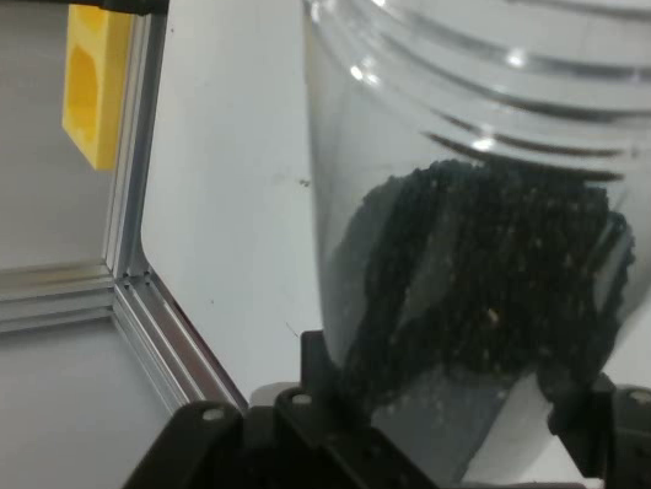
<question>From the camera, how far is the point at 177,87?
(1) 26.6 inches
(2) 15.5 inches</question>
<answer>1</answer>
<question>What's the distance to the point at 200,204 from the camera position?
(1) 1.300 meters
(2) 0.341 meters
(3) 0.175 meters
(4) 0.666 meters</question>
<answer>4</answer>
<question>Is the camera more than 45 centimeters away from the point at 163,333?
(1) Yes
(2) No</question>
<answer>1</answer>
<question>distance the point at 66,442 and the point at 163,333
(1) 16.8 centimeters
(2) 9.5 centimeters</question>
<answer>1</answer>
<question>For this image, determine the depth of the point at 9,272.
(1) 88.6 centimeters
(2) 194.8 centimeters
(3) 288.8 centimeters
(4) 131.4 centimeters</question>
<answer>1</answer>
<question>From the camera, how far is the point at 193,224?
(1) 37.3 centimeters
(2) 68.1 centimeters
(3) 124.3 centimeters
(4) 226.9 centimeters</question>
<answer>2</answer>
